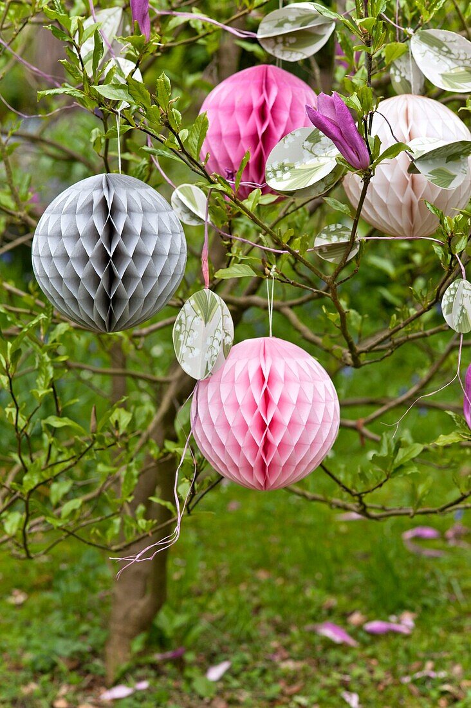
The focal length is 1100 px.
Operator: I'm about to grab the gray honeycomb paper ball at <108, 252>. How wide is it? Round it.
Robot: approx. 4 inches
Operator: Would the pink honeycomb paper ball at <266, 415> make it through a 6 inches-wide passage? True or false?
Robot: true
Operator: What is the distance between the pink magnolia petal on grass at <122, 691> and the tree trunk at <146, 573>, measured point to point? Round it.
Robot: approx. 6 inches
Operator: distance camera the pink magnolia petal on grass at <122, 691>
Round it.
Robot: approx. 55 inches
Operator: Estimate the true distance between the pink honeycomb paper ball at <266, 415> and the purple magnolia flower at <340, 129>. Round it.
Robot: approx. 9 inches
